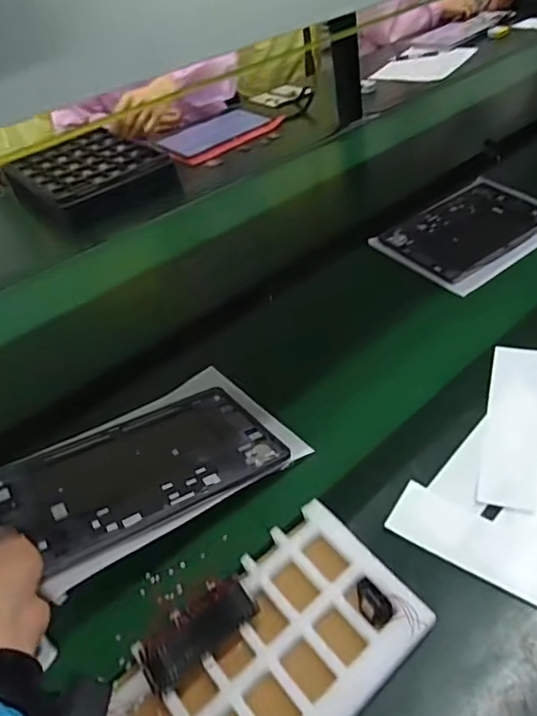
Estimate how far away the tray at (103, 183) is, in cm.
108.6
